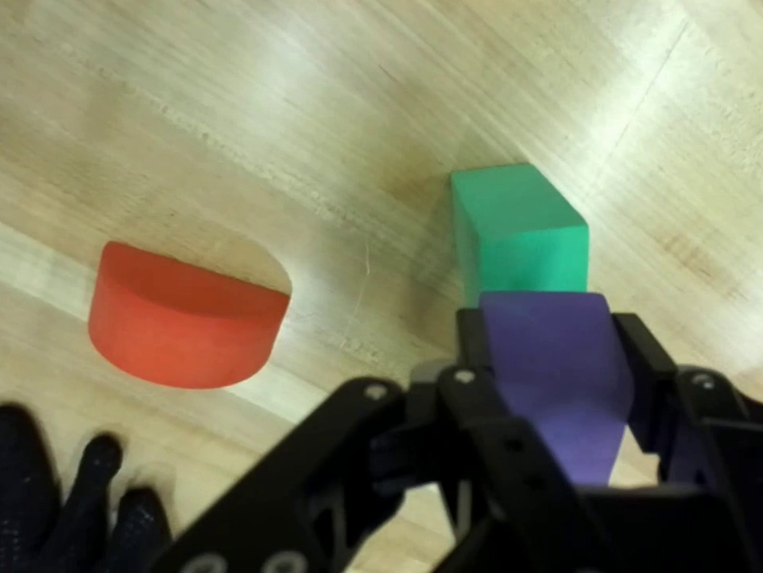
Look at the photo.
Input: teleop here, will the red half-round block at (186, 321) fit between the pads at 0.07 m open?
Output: yes
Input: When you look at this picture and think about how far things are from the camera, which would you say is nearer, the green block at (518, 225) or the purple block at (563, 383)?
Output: the purple block
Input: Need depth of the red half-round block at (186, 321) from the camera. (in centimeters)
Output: 23.2 cm
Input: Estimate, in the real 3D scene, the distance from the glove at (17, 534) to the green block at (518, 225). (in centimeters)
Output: 29.9 cm
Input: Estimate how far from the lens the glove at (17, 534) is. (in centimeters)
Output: 29.4 cm
